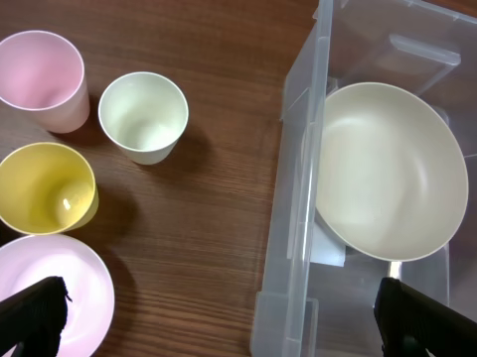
the pink cup located at (36,73) in-plane fingertip correction = Left 18.9 cm, up 2.6 cm
fingertip centering move for the container located at (406,44) = Right 19.7 cm, up 5.2 cm
fingertips to the container located at (406,44) along approach axis = 30.2 cm
